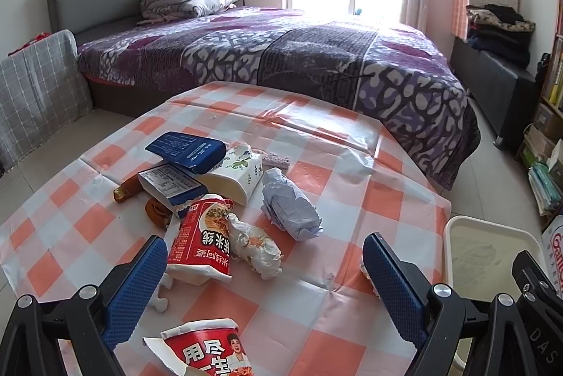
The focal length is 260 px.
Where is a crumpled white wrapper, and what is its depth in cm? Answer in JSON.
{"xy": [256, 247], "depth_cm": 24.5}
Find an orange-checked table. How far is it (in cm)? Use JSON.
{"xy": [325, 347], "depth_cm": 18.7}
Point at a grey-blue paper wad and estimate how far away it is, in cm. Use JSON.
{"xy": [291, 205], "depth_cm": 26.9}
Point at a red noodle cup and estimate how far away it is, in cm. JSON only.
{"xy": [204, 239], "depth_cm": 23.6}
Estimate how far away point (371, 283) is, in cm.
23.5
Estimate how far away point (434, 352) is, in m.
0.040
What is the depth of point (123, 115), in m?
1.129
